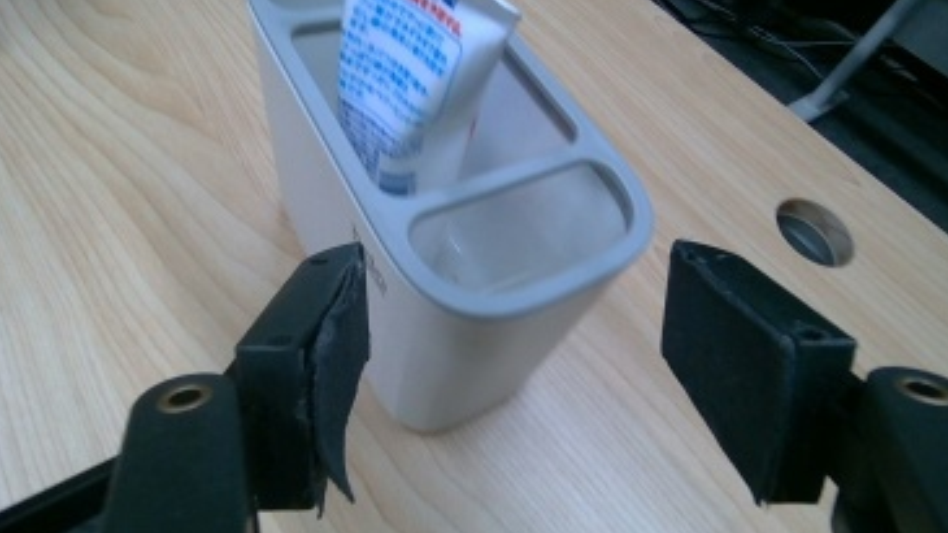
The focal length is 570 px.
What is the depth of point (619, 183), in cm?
16.6
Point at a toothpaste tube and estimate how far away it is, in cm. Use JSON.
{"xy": [429, 24], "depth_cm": 14.8}
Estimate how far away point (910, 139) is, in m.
1.585
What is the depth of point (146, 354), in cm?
21.9
